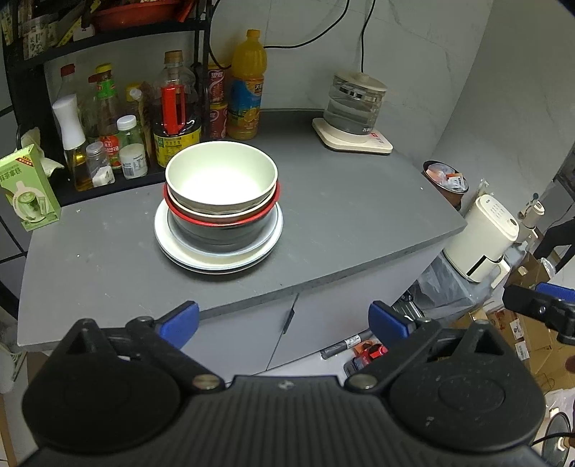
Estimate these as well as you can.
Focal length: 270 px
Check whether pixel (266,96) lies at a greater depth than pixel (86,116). yep
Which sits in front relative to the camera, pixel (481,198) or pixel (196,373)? pixel (196,373)
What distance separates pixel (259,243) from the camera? about 40 centimetres
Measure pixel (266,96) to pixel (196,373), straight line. about 75 centimetres
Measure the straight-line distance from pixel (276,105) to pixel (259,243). about 50 centimetres
